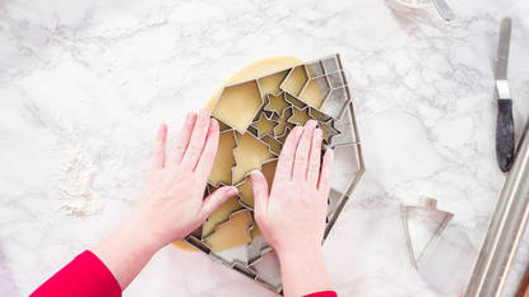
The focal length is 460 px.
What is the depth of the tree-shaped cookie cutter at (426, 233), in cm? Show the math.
Edges: (450, 212), (412, 265)
True span parallel to the image plane ≈ 10.1 cm
Span in pixels = √((450 - 412)² + (265 - 212)²) = 65 px
Distance from the camera = focal length · true span / span in pixels = 460 · 10.1 / 65 = 71.5 cm
